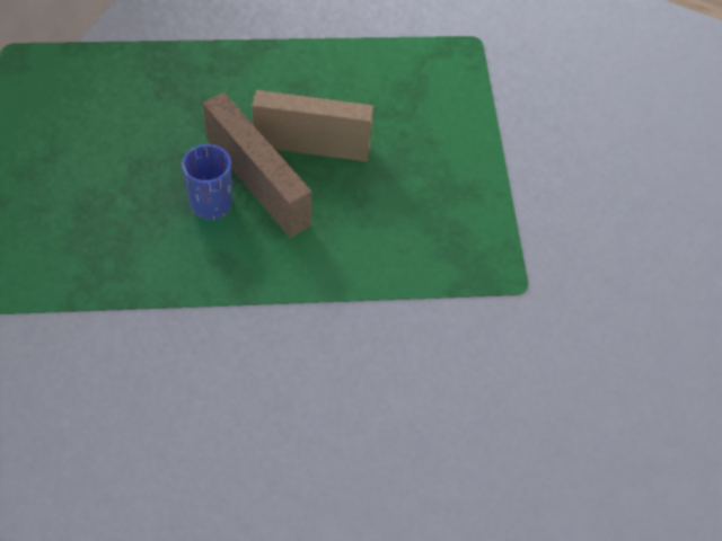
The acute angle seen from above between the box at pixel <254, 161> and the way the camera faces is 42 deg.
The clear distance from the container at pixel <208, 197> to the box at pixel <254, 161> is 16 millimeters.
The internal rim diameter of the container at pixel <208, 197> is 39 millimeters.
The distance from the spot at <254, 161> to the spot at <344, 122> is 96 millimeters.
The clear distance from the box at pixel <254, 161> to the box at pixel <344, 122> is 9 millimeters.
